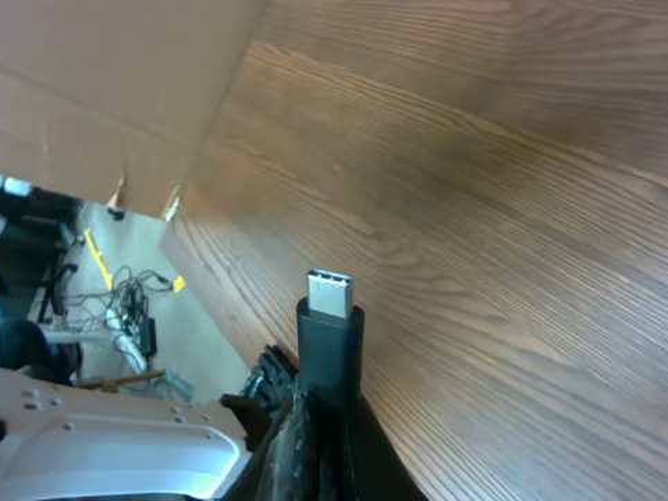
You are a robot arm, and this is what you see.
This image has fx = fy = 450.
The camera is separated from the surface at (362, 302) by 53 cm.
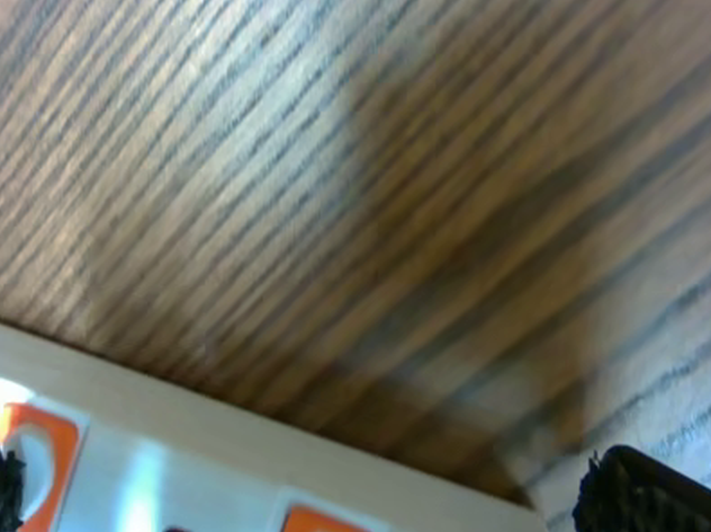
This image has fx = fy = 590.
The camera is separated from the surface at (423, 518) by 10 cm.
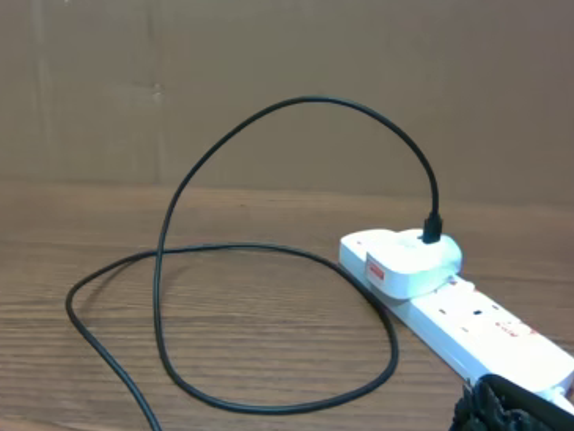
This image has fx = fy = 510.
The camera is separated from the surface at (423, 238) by 41 cm.
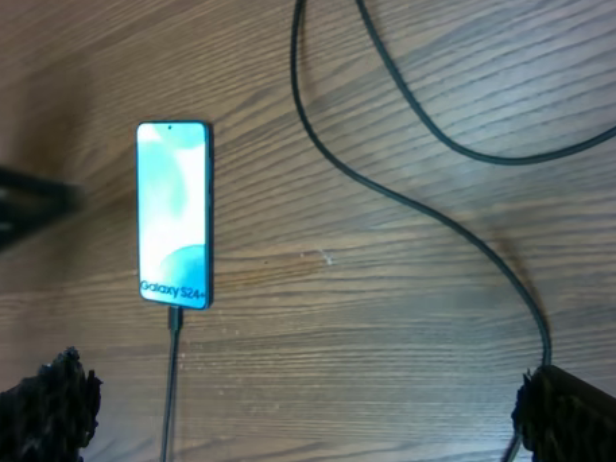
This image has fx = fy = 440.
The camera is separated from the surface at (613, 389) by 27 cm.
